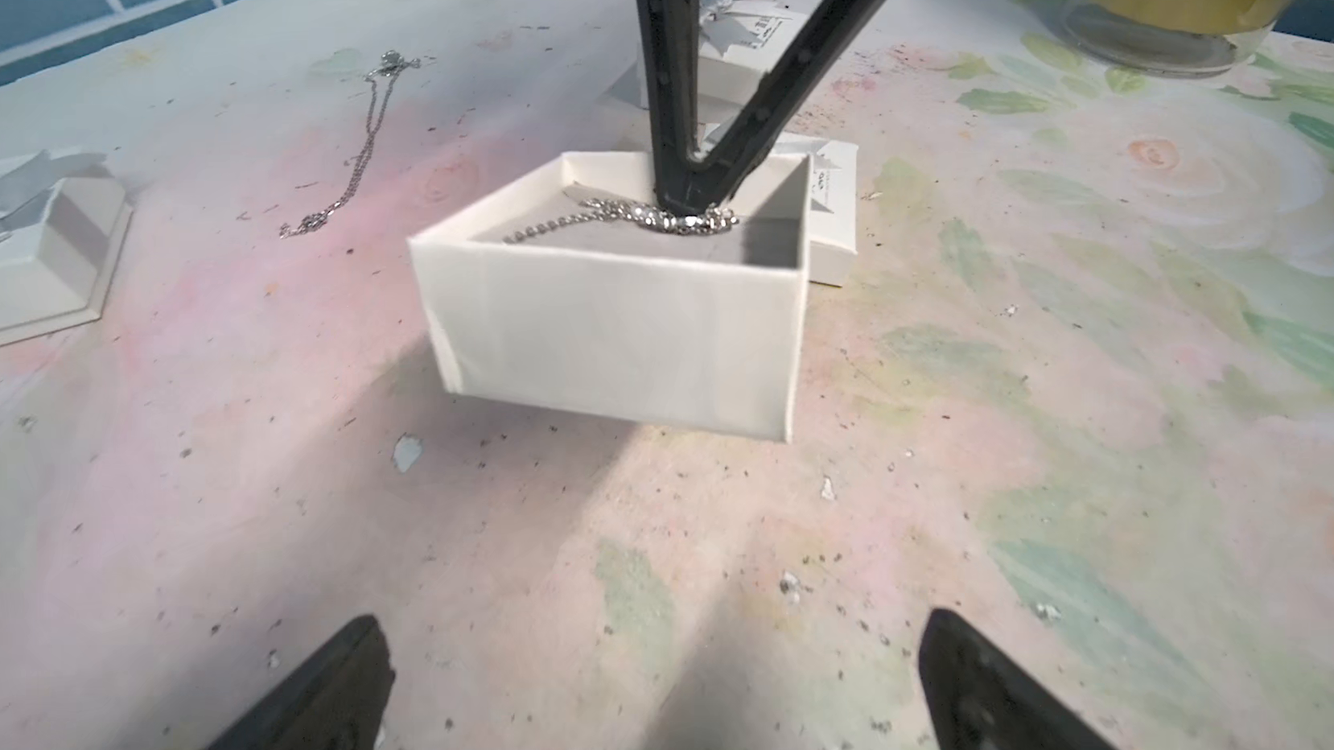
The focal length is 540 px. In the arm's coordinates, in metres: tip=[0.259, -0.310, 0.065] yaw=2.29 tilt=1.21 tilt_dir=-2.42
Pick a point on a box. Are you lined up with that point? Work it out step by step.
Box: at (625, 331)
Going straight down, the gripper lands at: (649, 687)
Error right in the picture ≈ -0.005 m
Error up in the picture ≈ 0.029 m
Picture right, in the arm's axes = (cos(yaw), sin(yaw)) = (cos(2.29), sin(2.29)) = (-0.659, 0.752)
Picture up, in the arm's axes = (-sin(yaw), cos(yaw)) = (-0.752, -0.659)
Move = error right * picture right + error up * picture up = -0.005 * (-0.659, 0.752) + 0.029 * (-0.752, -0.659) = (-0.019, -0.023) m
Goal = tip + move = (0.259, -0.310) + (-0.019, -0.023) = (0.240, -0.333) m
Length of the move = sqrt((-0.019)^2 + (-0.023)^2) = 0.030 m
Lined up (within 0.02 m)? 0.030 >= 0.02, so no
